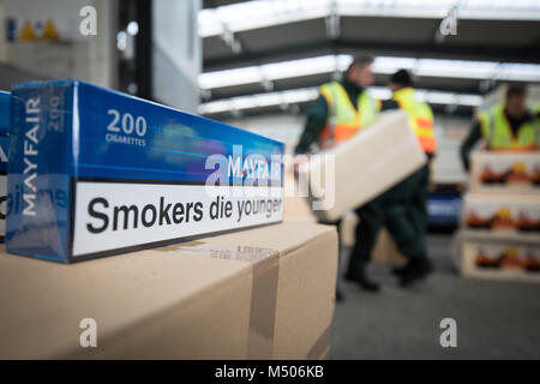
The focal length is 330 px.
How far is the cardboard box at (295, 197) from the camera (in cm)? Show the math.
Edge pixels: (285, 171), (312, 222)
True span ≈ 22.7 cm
Span in pixels = √((312 - 285)² + (222 - 171)²) = 58 px
Depth = focal length · true span / span in pixels = 330 · 22.7 / 58 = 129.2 cm
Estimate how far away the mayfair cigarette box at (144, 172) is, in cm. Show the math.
Edge pixels: (8, 167), (284, 179)
True span ≈ 30.4 cm
Span in pixels = √((284 - 8)² + (179 - 167)²) = 276 px
Depth = focal length · true span / span in pixels = 330 · 30.4 / 276 = 36.3 cm
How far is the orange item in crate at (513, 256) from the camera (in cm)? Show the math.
Edge pixels: (502, 261), (524, 261)
True span ≈ 15.1 cm
Span in pixels = 524 - 502 = 22 px
Depth = focal length · true span / span in pixels = 330 · 15.1 / 22 = 226.5 cm
